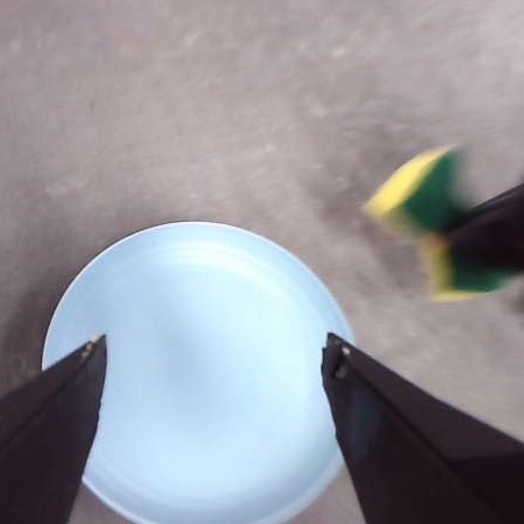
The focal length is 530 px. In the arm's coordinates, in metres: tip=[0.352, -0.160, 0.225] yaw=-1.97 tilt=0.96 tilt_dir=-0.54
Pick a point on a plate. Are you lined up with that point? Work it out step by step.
Plate: pixel (215, 433)
Spot straight below the gripper: (149, 490)
Offset right in the image: about 0.040 m
Offset up in the image: about 0.034 m
Image right, in the arm's axes = (cos(yaw), sin(yaw)) = (cos(-1.97), sin(-1.97)) = (-0.389, -0.921)
Image up, in the arm's axes = (-sin(yaw), cos(yaw)) = (0.921, -0.389)
Move = offset right * image right + offset up * image up = 0.040 * (-0.389, -0.921) + 0.034 * (0.921, -0.389) = (0.016, -0.050) m
Goal = tip + move = (0.352, -0.160) + (0.016, -0.050) = (0.368, -0.210) m
Distance to move = sqrt(0.016^2 + (-0.050)^2) = 0.052 m
Lined up (within 0.02 m)? 0.052 >= 0.02, so no
